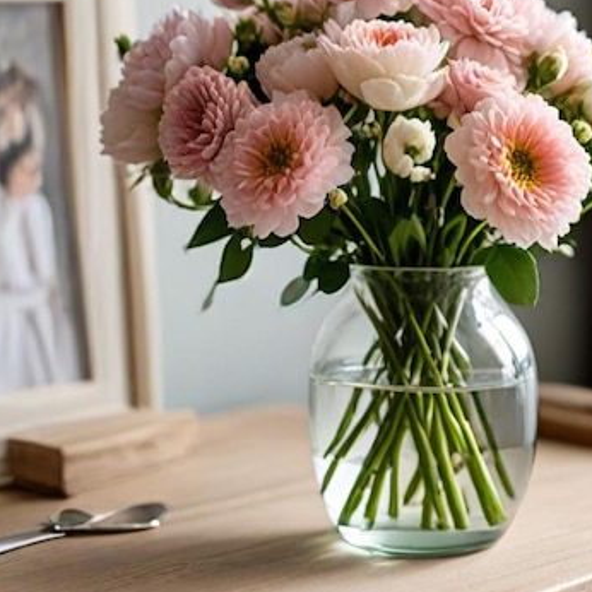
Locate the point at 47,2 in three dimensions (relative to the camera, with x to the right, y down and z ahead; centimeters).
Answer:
(-21, -25, 143)

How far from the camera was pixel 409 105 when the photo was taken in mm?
1097

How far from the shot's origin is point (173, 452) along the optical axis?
1462 millimetres

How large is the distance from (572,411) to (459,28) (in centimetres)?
57

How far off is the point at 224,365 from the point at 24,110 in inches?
14.8

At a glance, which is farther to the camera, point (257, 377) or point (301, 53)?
point (257, 377)

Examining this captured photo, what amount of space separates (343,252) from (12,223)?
33cm

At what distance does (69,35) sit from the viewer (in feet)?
4.72

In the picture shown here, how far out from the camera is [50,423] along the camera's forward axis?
4.74 feet

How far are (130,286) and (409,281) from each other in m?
0.39

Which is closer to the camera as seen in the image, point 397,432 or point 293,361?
point 397,432

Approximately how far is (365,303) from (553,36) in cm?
23

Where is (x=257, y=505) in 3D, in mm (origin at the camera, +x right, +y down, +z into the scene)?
(-30, 163, 1339)

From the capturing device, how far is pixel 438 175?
1.17m

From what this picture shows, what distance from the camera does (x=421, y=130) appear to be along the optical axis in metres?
1.10

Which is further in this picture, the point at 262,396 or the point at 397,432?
the point at 262,396

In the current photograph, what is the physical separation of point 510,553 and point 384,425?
0.42ft

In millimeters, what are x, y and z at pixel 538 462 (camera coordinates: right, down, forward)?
(213, 147, 1501)

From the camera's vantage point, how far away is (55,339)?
1461mm

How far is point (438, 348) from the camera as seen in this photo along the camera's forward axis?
47.0 inches

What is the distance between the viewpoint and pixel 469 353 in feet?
3.96
